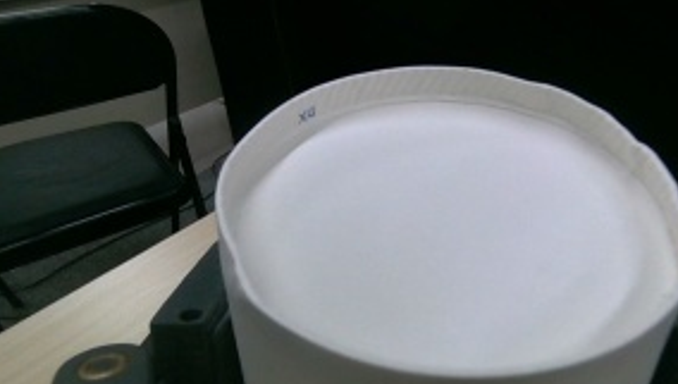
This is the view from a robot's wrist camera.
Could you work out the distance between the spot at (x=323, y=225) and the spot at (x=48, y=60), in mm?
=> 912 mm
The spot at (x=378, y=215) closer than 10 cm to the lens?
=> yes
